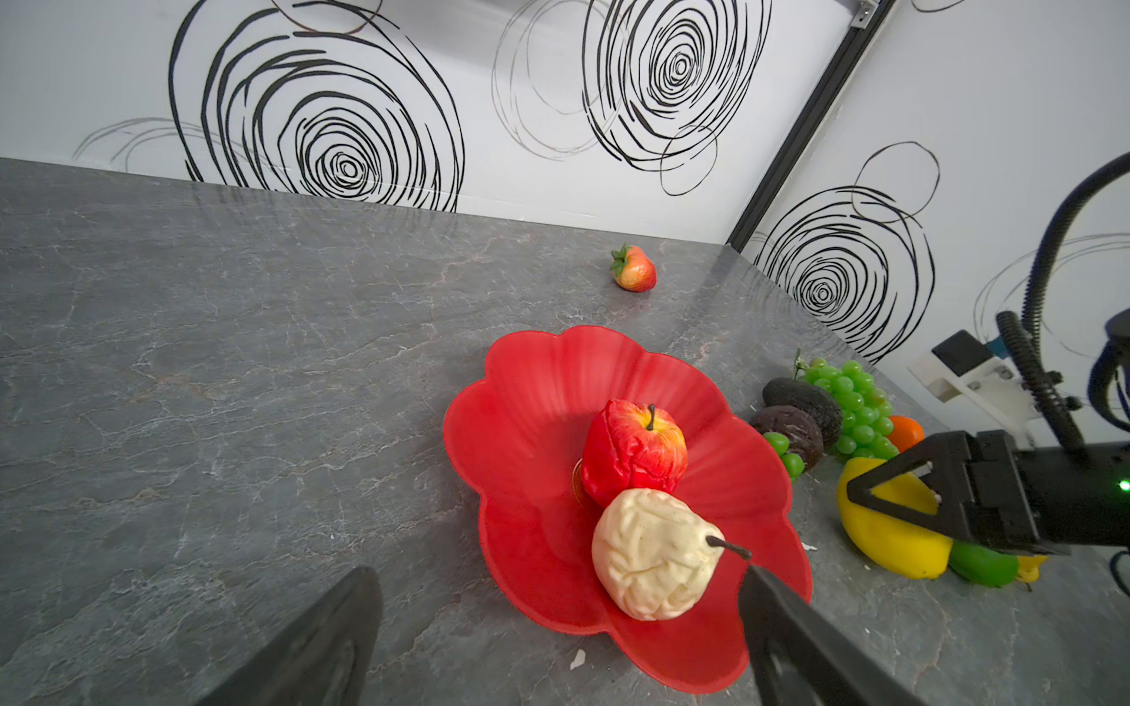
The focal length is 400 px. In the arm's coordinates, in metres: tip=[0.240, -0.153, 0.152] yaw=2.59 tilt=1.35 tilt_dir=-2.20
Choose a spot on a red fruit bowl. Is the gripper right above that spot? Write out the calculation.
Red fruit bowl: pixel (515, 425)
Going straight down, the gripper lands: below the picture
Gap right in the picture ~ 0.011 m
Gap up in the picture ~ 0.164 m
Picture right, in the arm's axes = (cos(yaw), sin(yaw)) = (cos(2.59), sin(2.59)) = (-0.852, 0.524)
Picture up, in the arm's axes = (-sin(yaw), cos(yaw)) = (-0.524, -0.852)
Move = gap right * picture right + gap up * picture up = 0.011 * (-0.852, 0.524) + 0.164 * (-0.524, -0.852) = (-0.095, -0.134) m
Target = tip + move = (0.240, -0.153) + (-0.095, -0.134) = (0.145, -0.287) m
Length of the move = sqrt((-0.095)**2 + (-0.134)**2) = 0.164 m
Lined up (within 0.02 m)? 0.164 >= 0.02, so no
